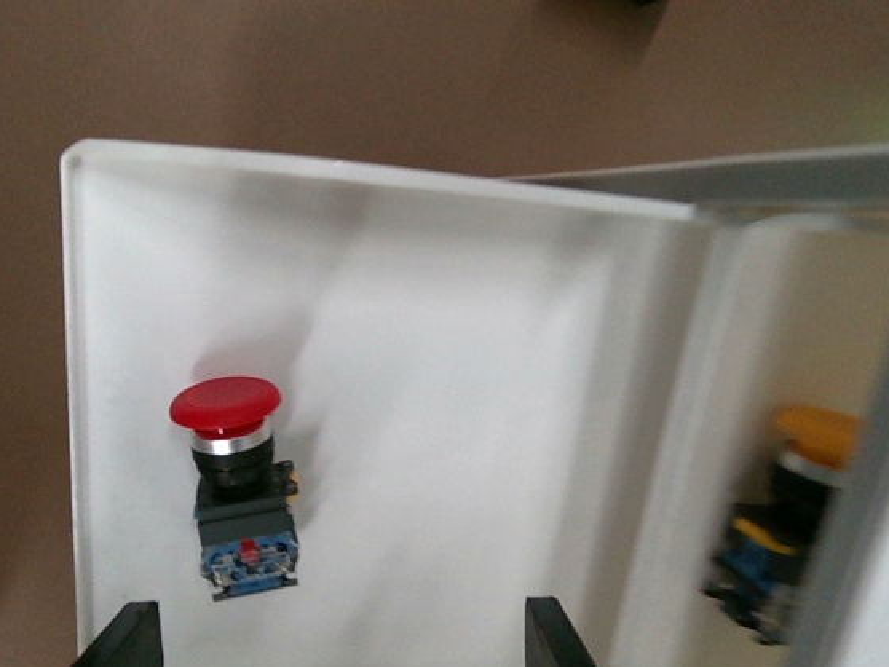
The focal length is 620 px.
Q1. Determine the physical width of the red cap at (x=224, y=407).
[A] 3.5 cm [B] 5.6 cm
A1. A

Q2. At what distance from the camera does the red cap at (x=224, y=407) appear?
[A] 10.1 cm [B] 20.4 cm [C] 5.0 cm [D] 41.1 cm
A2. B

